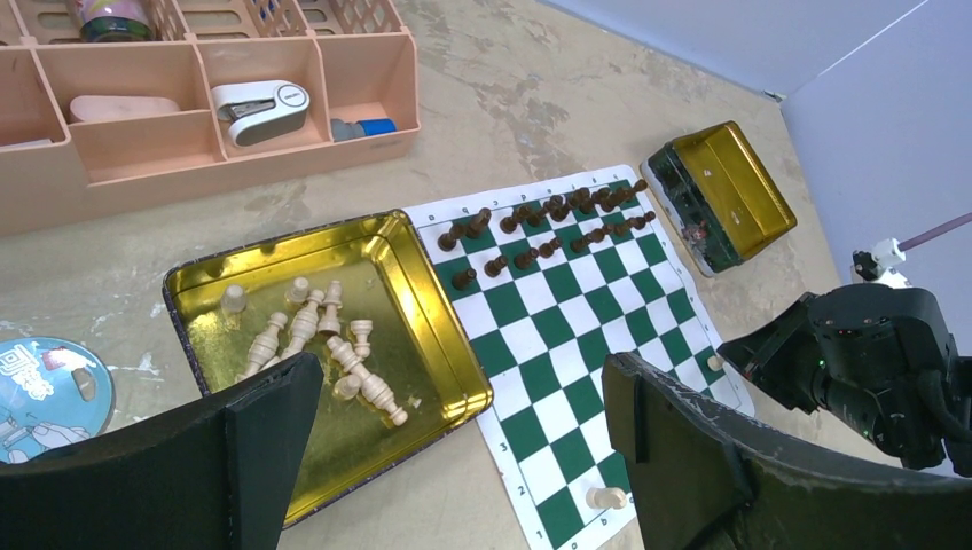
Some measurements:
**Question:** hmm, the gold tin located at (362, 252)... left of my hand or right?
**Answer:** Left

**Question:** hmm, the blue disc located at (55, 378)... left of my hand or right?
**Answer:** Left

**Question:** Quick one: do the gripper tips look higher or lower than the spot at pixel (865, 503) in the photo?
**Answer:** Higher

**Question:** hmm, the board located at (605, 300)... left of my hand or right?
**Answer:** Right

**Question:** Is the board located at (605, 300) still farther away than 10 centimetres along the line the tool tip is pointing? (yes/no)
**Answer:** Yes

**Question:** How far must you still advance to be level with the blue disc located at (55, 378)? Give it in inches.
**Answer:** 2.8 inches

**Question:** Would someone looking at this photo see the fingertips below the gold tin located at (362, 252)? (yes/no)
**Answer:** Yes

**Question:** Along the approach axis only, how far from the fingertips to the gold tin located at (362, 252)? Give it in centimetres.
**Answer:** 20.9 centimetres

